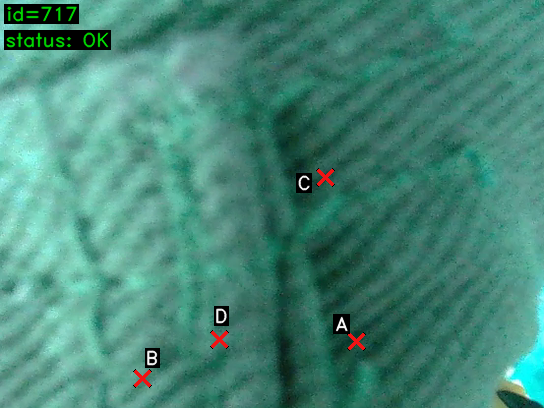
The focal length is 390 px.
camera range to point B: 5 centimetres
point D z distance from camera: 6 centimetres
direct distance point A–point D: 2 centimetres
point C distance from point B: 4 centimetres
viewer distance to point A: 6 centimetres
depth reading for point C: 6 centimetres
